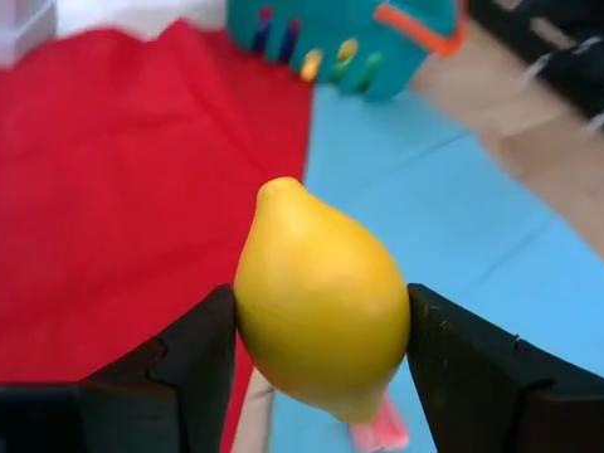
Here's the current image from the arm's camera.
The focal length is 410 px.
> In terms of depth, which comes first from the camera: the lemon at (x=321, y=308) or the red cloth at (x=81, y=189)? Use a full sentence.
For the lemon at (x=321, y=308) versus the red cloth at (x=81, y=189), closer to the camera is the lemon.
